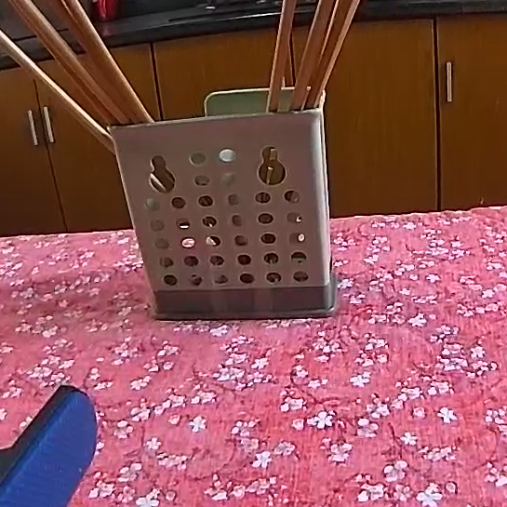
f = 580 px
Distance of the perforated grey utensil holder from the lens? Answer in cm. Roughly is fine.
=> 36 cm
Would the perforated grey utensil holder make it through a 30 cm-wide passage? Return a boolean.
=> True
